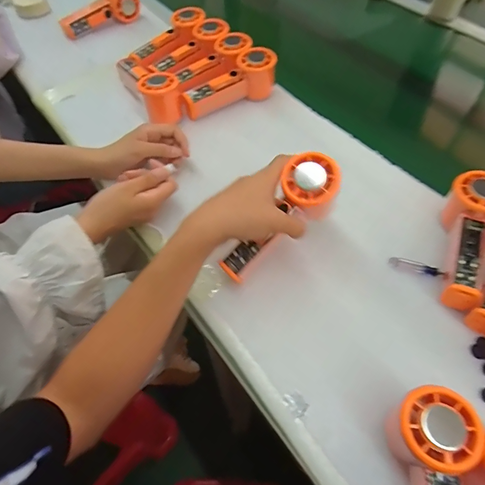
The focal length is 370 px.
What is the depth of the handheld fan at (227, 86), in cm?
57.3
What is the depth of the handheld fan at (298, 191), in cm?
38.5
